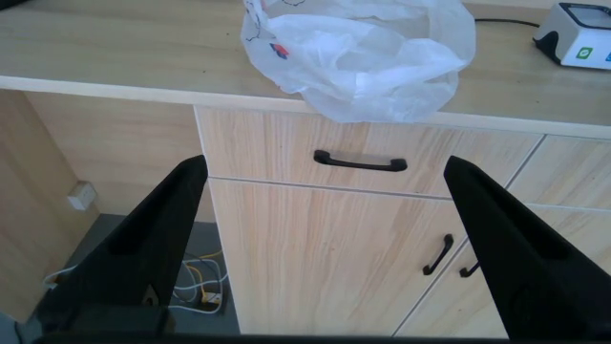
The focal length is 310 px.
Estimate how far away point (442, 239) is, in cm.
55.1
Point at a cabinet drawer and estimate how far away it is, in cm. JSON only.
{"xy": [262, 144], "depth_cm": 42.6}
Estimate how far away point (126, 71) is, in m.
0.408
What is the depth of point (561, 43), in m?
0.487
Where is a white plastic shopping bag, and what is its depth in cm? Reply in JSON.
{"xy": [369, 55], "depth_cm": 30.2}
